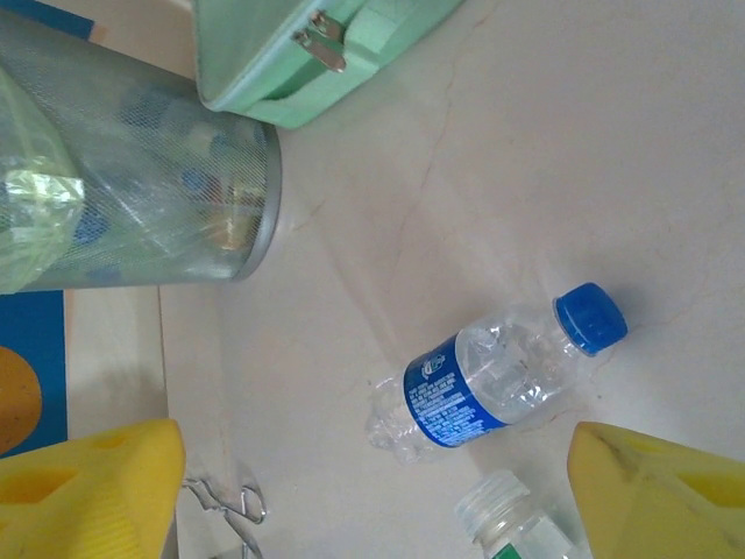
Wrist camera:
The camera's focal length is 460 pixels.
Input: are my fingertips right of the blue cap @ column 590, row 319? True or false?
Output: False.
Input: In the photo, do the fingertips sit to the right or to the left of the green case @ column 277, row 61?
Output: Right.
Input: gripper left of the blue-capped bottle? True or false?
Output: True.
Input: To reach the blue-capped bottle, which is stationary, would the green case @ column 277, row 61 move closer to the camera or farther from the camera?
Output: Closer.
